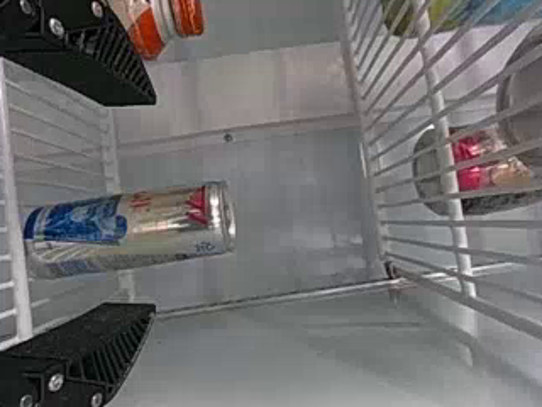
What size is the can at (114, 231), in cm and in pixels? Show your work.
Physical span ≈ 13.6 cm
Edges: (24, 244), (232, 216)
Apparent span = √((232 − 24)² + (244 − 216)²) = 210 px
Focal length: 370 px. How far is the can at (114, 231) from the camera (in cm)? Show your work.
Distance from the camera = focal length × physical span ÷ apparent span = 370 × 13.6 ÷ 210 = 24.0 cm
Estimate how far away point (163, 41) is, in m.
0.27
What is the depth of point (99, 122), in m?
0.40
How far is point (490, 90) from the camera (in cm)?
41.1
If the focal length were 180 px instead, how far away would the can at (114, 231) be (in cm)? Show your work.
Distance from the camera = focal length × physical span ÷ apparent span = 180 × 13.6 ÷ 210 = 11.7 cm
